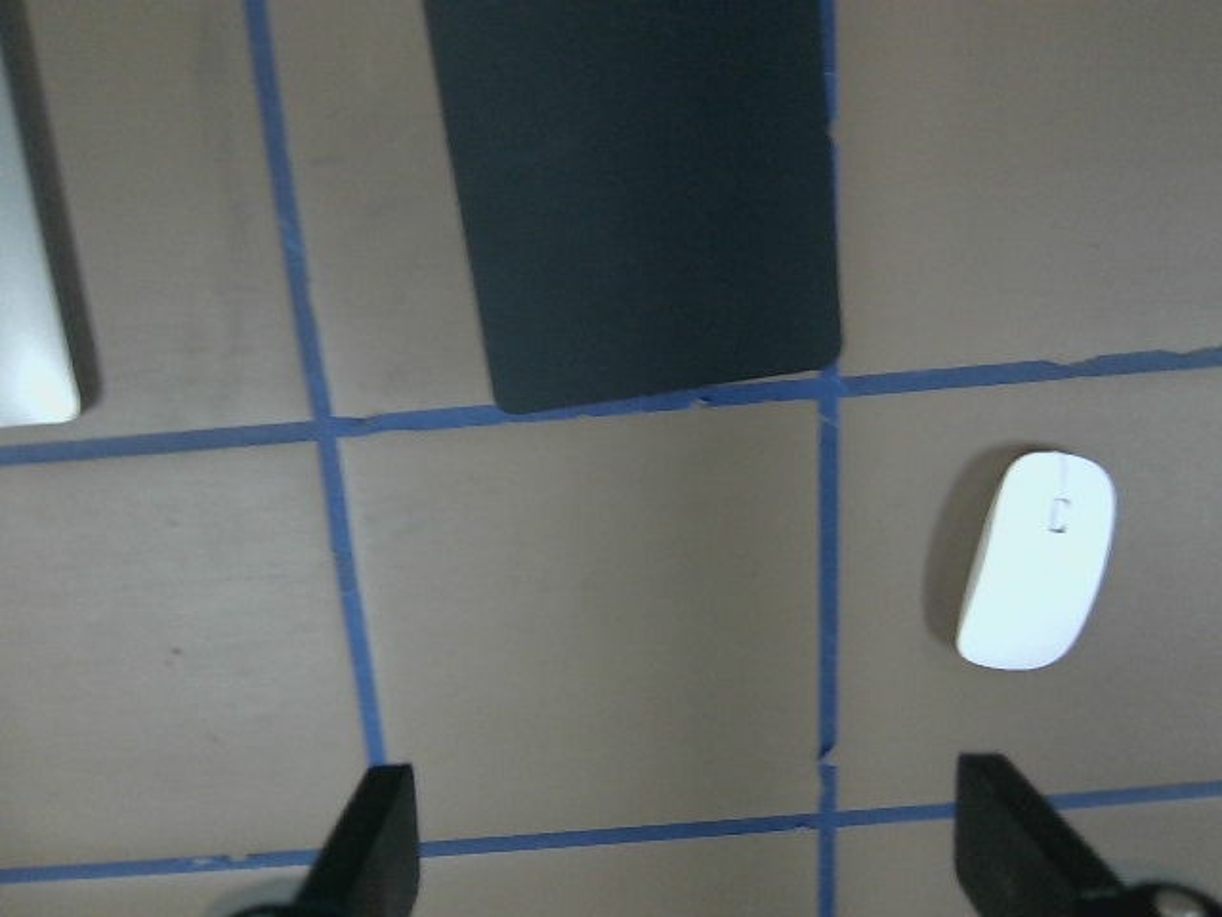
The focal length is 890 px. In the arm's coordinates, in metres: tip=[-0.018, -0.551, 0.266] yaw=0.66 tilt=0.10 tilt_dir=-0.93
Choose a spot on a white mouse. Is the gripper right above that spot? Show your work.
White mouse: pixel (1037, 562)
Where the gripper would land: (641, 460)
Offset right in the image ≈ 0.184 m
Offset up in the image ≈ -0.049 m
Image right, in the arm's axes = (cos(yaw), sin(yaw)) = (cos(0.66), sin(0.66)) = (0.790, 0.613)
Image up, in the arm's axes = (-sin(yaw), cos(yaw)) = (-0.613, 0.790)
Move = offset right × image right + offset up × image up = 0.184 × (0.790, 0.613) + (-0.049) × (-0.613, 0.790) = (0.175, 0.074) m
Target = tip + move = (-0.018, -0.551) + (0.175, 0.074) = (0.157, -0.477) m
Length of the move = √(0.175² + 0.074²) = 0.190 m
Lined up (within 0.02 m)? 0.190 ≥ 0.02, so no
